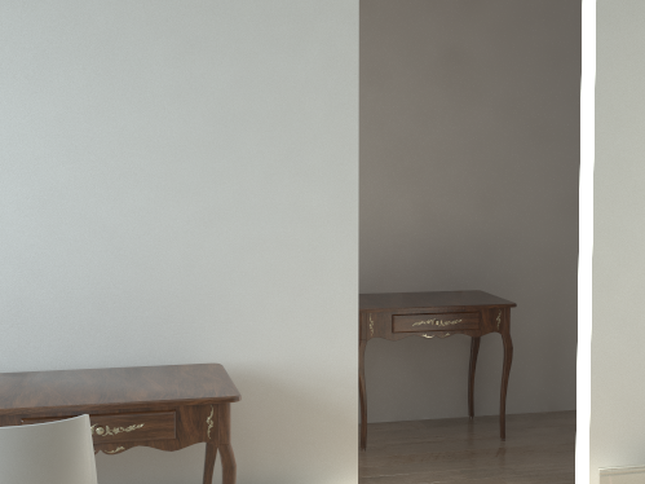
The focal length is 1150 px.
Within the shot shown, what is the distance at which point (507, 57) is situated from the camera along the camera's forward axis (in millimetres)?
5805

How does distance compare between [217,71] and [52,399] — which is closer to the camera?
[52,399]

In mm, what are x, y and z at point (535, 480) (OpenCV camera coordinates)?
(892, 999, 4753)

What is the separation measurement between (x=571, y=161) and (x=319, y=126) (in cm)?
233

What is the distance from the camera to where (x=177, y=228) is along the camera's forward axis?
3933 mm

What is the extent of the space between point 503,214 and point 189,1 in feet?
8.22

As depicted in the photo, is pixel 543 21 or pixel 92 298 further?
pixel 543 21

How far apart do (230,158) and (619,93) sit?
1472 mm

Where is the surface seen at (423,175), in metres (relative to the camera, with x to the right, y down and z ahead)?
(0.51, -0.34, 5.77)

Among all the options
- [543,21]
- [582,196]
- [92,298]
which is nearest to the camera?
[92,298]

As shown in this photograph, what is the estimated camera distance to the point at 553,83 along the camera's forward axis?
5.87m

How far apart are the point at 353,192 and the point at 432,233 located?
1.82 meters

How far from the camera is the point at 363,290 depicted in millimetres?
5753

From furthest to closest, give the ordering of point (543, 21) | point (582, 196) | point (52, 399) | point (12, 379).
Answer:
point (543, 21) → point (582, 196) → point (12, 379) → point (52, 399)

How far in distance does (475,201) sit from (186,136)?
229 centimetres

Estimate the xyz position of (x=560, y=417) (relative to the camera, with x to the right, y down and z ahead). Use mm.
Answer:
(1232, 908, 5870)

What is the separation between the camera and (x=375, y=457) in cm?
516

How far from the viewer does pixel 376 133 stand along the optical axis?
5.71m

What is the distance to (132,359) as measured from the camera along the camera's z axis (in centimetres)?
394

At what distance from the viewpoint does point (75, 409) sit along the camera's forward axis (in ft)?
10.8

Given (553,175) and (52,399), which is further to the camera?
(553,175)

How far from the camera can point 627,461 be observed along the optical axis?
14.2ft

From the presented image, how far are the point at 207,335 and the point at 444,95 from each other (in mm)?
2297
